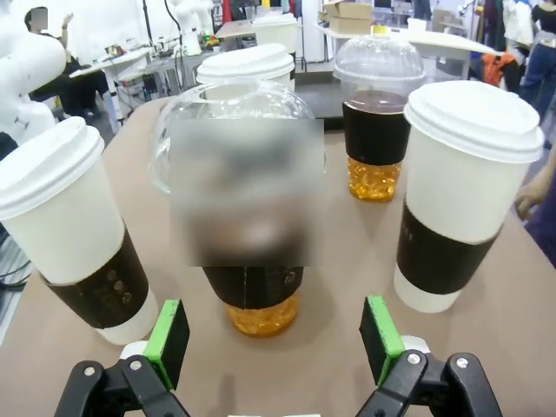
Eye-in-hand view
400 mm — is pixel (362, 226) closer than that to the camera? Yes
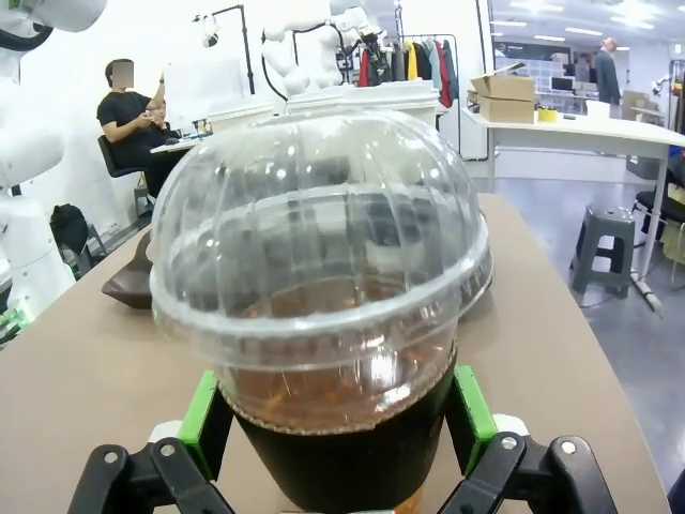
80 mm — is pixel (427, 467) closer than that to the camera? No
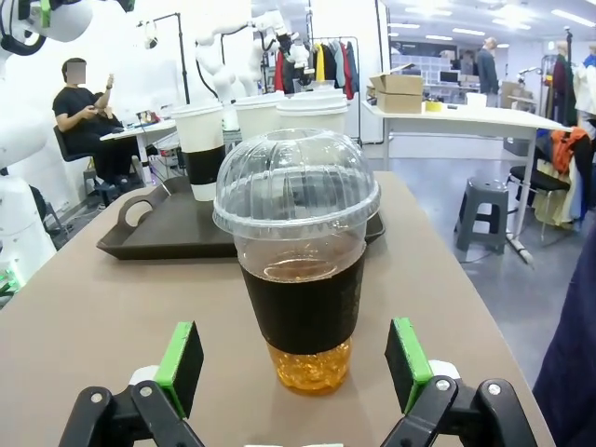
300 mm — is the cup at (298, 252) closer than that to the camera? Yes
